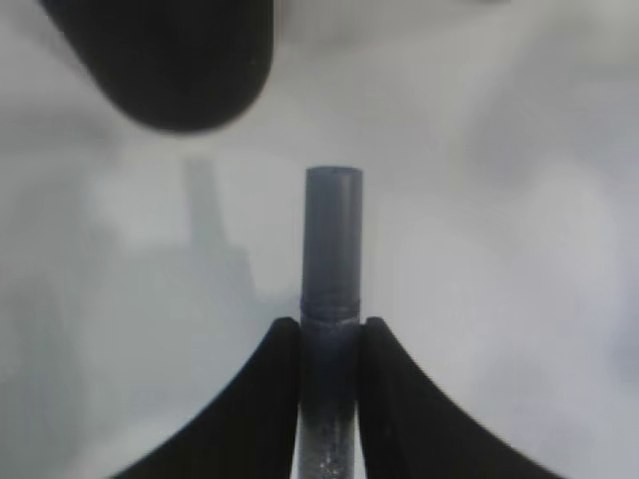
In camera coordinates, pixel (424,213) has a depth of 214 millimetres.
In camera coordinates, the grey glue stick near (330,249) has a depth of 104 millimetres.
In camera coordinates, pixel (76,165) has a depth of 201 millimetres.
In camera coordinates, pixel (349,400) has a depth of 108 millimetres.
